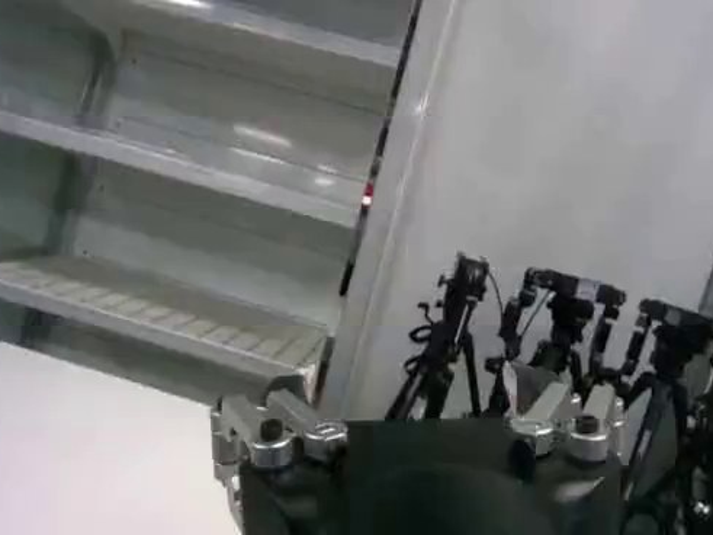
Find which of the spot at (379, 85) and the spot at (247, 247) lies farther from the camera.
the spot at (247, 247)

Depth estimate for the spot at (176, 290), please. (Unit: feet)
4.7 feet

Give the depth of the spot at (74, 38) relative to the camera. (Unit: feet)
4.5 feet

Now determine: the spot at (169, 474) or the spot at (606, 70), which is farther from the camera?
the spot at (606, 70)

